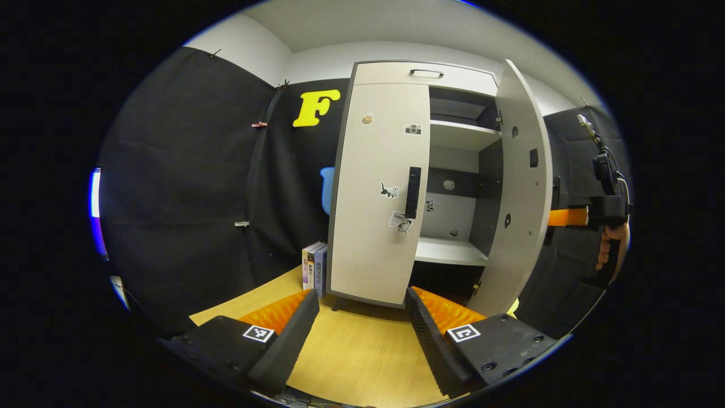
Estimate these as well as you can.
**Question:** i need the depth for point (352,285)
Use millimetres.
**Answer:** Roughly 559 mm from the viewpoint.

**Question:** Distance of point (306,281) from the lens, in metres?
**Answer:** The camera is 0.711 m from point (306,281).

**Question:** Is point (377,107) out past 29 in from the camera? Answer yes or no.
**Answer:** no

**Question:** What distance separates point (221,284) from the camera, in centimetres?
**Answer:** It's 77.9 cm away.

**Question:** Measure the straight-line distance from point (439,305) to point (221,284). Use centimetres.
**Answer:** roughly 124.8 cm

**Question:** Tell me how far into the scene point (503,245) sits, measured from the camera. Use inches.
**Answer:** The depth is 14.3 in.

